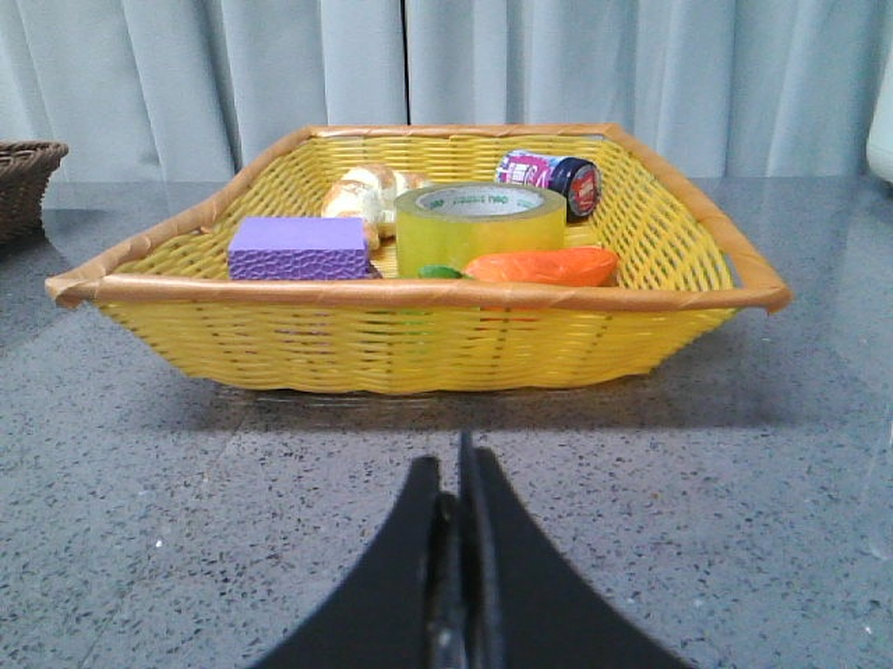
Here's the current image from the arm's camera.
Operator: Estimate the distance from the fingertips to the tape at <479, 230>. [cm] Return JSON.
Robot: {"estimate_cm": 28.8}
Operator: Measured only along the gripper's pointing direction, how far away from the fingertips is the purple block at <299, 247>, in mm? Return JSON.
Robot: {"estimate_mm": 200}
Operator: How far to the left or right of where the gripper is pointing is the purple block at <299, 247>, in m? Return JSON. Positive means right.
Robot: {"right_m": -0.068}
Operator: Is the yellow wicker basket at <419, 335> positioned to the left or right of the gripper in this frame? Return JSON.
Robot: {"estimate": "left"}
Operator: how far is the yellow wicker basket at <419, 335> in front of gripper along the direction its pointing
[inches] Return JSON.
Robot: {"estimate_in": 6.3}
